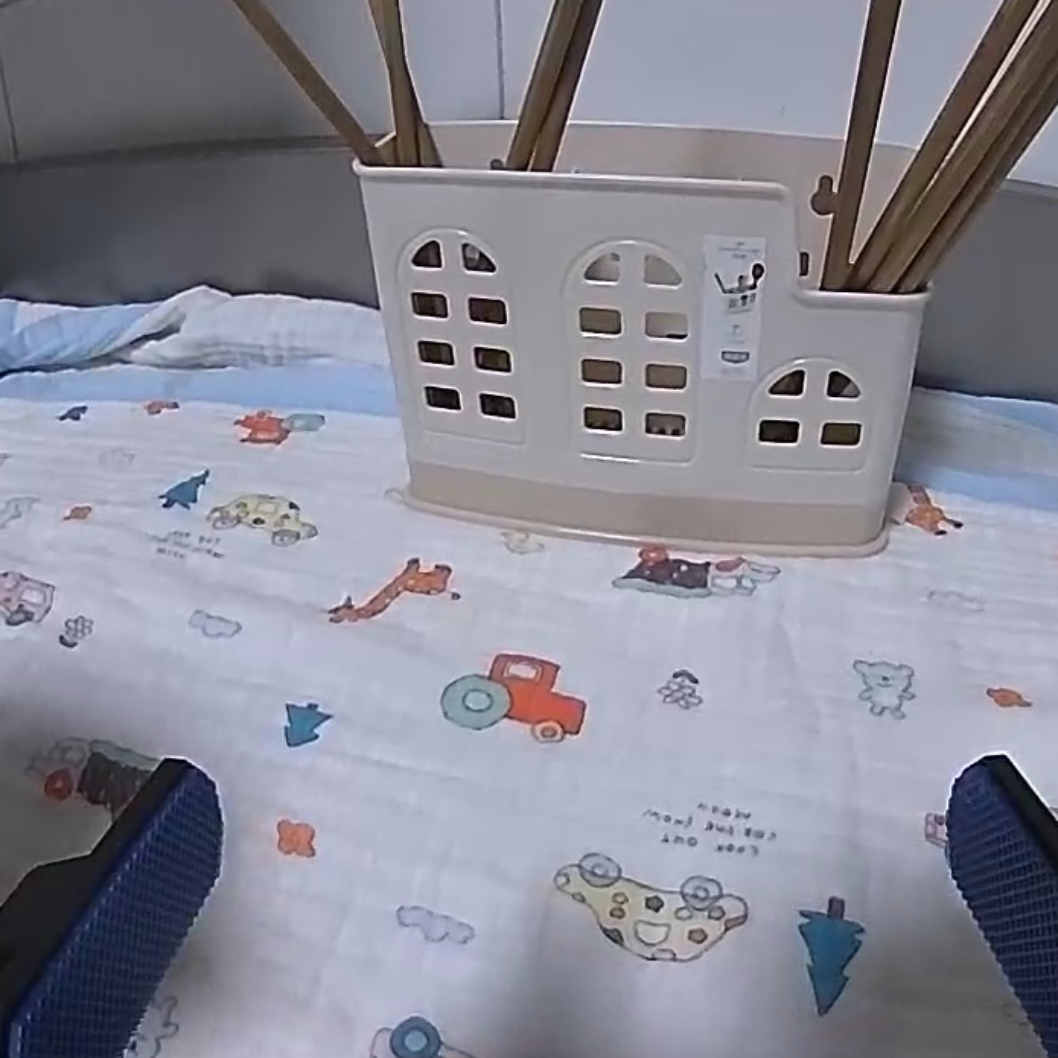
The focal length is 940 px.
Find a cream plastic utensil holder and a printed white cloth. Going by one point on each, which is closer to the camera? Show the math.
Cream plastic utensil holder: pixel (618, 349), depth: about 31.0 cm
Printed white cloth: pixel (567, 1049), depth: about 19.9 cm
Compare the depths: 19.9 < 31.0
Answer: printed white cloth
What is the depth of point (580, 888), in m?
0.237
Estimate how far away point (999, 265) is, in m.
0.389
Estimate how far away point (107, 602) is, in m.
0.329
